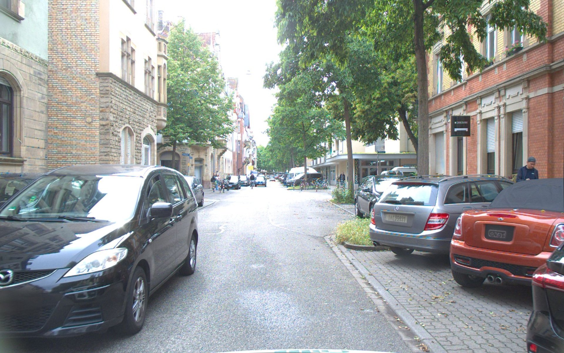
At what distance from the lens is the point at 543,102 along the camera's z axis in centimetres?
1413

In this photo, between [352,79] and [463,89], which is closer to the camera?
[463,89]

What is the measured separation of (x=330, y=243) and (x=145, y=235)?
6136 millimetres

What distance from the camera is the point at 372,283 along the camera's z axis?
22.7 feet

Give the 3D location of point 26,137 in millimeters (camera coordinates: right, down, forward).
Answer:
(-7216, -947, 13160)

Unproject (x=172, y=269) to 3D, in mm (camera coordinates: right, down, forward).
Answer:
(-1481, 1184, 6173)

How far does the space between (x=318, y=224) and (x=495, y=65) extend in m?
8.69

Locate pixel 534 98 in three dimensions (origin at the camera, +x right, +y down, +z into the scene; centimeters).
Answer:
(764, -219, 1463)

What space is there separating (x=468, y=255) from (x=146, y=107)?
2225 cm

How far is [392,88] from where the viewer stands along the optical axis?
3412 centimetres

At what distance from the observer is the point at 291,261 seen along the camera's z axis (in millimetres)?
8312

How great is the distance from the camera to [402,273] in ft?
23.9

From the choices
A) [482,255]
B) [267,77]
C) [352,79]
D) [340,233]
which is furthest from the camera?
[267,77]

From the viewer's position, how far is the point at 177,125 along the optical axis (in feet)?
127

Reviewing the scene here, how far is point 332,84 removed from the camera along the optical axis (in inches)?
920

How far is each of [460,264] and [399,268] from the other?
1.73 m

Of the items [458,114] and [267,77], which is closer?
[458,114]

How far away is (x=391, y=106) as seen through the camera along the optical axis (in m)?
33.7

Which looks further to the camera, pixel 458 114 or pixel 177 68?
pixel 177 68

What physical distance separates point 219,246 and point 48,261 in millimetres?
6171

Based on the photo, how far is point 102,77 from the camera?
1988 cm

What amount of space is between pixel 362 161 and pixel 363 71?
3013 cm

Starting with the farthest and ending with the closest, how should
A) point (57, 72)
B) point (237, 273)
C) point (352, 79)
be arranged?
point (352, 79) → point (57, 72) → point (237, 273)
